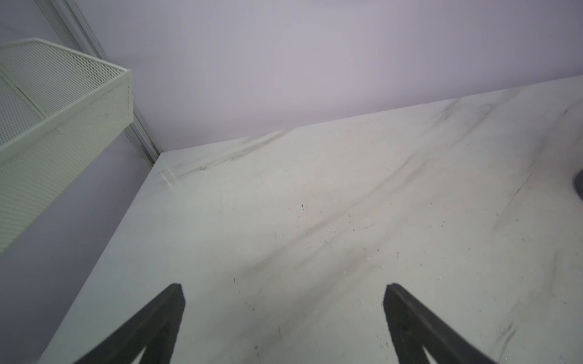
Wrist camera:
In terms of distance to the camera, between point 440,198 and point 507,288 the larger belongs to point 440,198.
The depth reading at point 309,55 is forty-one centimetres.
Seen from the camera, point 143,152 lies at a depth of forty-six centimetres.
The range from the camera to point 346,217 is twenty-eight centimetres.
